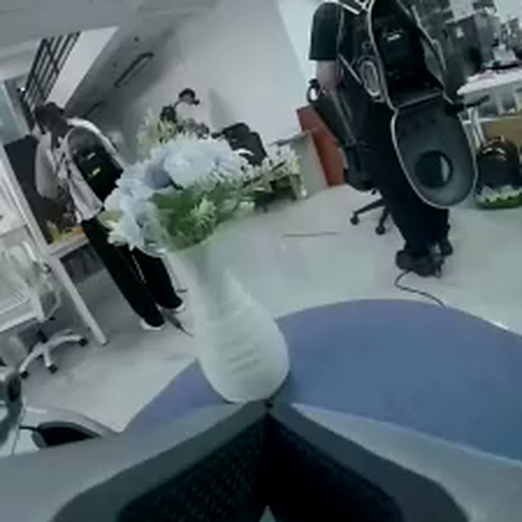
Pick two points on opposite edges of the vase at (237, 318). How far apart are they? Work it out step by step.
Real span: about 8.3 cm
Endpoints: (192, 334), (265, 309)
Apparent span = sqrt((265 - 192)^2 + (334 - 309)^2) = 77 px
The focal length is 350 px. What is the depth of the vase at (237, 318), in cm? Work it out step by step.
Distance = focal length * real span / apparent span = 350 * 8.3 / 77 = 37.7 cm
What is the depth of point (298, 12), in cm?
357.7
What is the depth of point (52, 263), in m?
1.988
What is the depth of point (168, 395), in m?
0.440
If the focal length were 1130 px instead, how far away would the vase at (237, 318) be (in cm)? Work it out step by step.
Distance = focal length * real span / apparent span = 1130 * 8.3 / 77 = 121.8 cm
